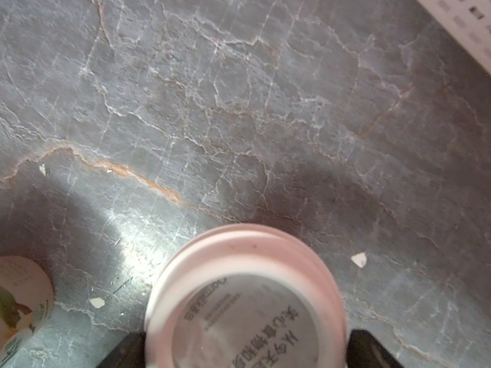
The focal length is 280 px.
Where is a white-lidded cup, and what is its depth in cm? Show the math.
Location: (245, 322)
Edge pixels: (146, 333), (347, 333)
Apparent size = 347 − 146 = 201 px
Actual size ≈ 6.3 cm
Distance = focal length × actual size / apparent size = 280 × 6.3 / 201 = 8.8 cm
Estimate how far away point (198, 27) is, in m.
0.159
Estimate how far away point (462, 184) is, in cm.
16.2
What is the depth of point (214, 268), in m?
0.086
